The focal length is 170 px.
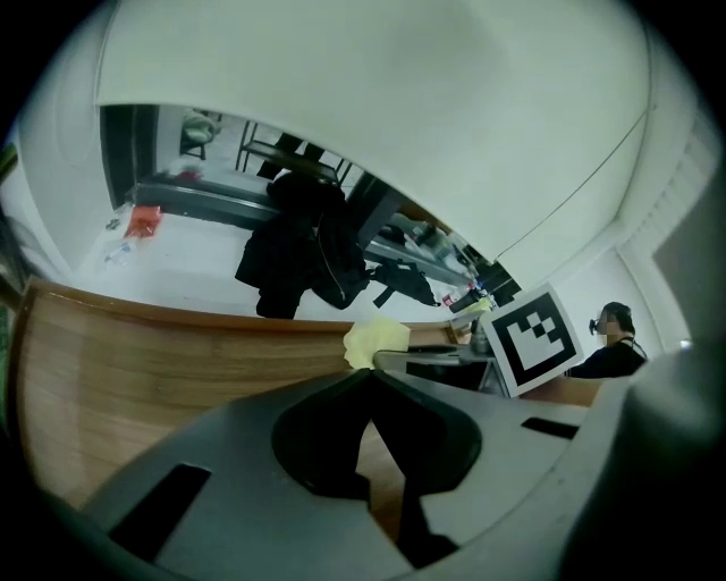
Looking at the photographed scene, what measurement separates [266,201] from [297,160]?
656mm

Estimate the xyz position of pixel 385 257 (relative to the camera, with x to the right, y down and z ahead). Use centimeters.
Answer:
(9.2, -14.8, 82.2)

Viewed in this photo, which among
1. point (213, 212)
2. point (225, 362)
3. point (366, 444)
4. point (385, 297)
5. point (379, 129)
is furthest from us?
point (385, 297)

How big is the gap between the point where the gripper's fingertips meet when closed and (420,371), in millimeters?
64

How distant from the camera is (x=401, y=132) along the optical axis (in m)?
0.307

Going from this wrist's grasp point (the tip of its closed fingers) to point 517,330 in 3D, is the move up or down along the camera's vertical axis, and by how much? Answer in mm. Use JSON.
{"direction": "up", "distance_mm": 23}

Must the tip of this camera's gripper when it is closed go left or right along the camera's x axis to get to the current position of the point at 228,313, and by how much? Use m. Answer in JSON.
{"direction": "left", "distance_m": 0.347}

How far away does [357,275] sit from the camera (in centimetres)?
63.3

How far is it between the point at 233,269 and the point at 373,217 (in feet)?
1.531

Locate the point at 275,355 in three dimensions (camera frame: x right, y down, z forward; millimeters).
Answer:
(-84, 63, 142)

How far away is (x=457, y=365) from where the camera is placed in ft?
0.405

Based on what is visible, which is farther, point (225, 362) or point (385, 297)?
point (385, 297)

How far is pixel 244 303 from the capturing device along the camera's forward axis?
0.389m

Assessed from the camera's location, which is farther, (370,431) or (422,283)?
(422,283)

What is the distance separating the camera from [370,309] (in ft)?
2.115

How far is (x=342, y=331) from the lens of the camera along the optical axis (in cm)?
18.6

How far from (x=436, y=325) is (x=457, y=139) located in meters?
0.469

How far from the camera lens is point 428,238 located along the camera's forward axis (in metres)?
1.328

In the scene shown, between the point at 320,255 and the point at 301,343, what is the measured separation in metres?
0.392

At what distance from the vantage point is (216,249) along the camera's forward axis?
407 mm

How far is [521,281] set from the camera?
1.397m

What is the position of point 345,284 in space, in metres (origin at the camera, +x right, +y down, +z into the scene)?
(-0.071, -0.011, 0.582)

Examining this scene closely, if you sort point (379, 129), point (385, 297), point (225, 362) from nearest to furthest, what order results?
1. point (225, 362)
2. point (379, 129)
3. point (385, 297)

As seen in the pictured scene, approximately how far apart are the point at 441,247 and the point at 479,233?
748 millimetres

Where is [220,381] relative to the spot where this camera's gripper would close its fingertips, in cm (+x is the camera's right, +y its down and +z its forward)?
(-12.7, 2.4, -0.5)

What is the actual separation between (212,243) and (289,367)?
0.516 metres

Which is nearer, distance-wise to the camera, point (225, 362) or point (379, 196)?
point (225, 362)
